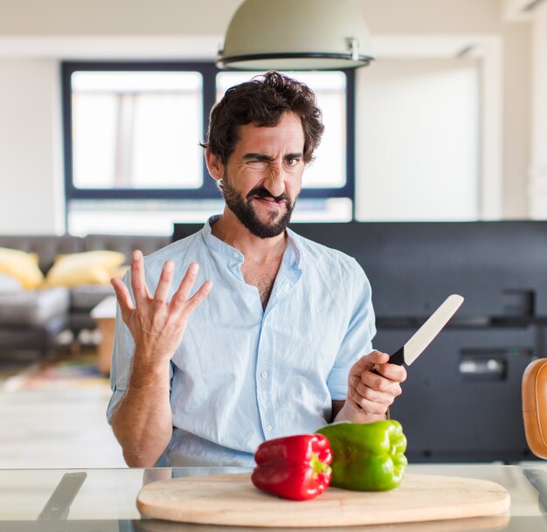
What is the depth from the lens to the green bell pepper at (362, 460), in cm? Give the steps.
Opposite edges: (318, 433), (403, 433)
True span across the view ≈ 11.7 cm
Apparent span = 403 - 318 = 85 px
Focal length ≈ 900 px
Depth = focal length * true span / apparent span = 900 * 11.7 / 85 = 123.9 cm
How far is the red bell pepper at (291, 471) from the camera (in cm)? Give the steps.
Opposite edges: (251, 474), (331, 474)
True span across the view ≈ 10.6 cm
Apparent span = 331 - 251 = 80 px
Depth = focal length * true span / apparent span = 900 * 10.6 / 80 = 119.2 cm
